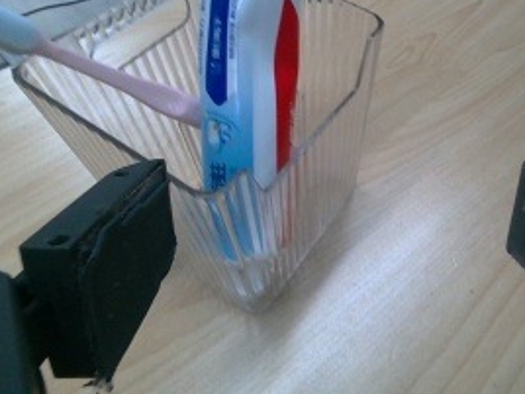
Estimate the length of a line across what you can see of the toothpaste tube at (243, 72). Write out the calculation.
True size ≈ 4.0 cm
Edges: (200, 72), (296, 72)
Apparent size = 296 - 200 = 96 px
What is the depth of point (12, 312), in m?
0.060
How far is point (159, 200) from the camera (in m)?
0.093
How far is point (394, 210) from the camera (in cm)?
24.2
